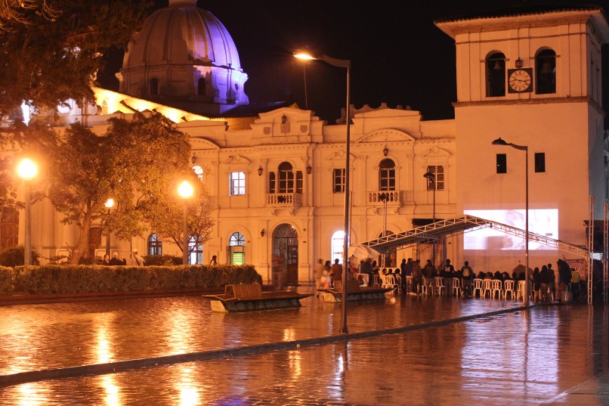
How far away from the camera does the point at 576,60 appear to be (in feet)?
168

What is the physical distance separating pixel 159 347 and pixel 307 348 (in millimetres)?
3068

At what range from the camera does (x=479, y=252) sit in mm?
51490

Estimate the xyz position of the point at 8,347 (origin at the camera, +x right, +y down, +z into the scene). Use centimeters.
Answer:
(-517, 253, 1782)

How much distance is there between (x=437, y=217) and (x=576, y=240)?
381 inches

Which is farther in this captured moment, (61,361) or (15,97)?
(15,97)

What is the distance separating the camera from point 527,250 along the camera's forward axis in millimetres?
36908

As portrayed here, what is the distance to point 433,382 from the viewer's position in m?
14.5

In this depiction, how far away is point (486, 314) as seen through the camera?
30.4 meters

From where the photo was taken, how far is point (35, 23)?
30.5 metres

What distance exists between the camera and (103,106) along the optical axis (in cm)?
7016

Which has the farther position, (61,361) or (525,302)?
(525,302)

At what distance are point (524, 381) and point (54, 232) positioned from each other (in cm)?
5750

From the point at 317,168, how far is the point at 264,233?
16.4 feet

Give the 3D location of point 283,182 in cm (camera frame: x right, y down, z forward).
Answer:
(-126, -124, 6217)

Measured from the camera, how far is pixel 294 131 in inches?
2436

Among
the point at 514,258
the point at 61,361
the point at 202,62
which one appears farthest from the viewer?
the point at 202,62

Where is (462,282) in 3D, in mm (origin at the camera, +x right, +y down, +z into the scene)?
(6546, 3280, 42714)

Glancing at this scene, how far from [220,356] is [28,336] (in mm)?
4511

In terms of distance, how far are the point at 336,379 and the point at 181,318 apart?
1124 cm

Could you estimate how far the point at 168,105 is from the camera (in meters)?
72.7

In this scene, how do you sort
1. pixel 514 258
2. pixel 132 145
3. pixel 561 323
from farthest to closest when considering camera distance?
pixel 514 258 > pixel 132 145 > pixel 561 323

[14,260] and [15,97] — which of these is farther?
[14,260]
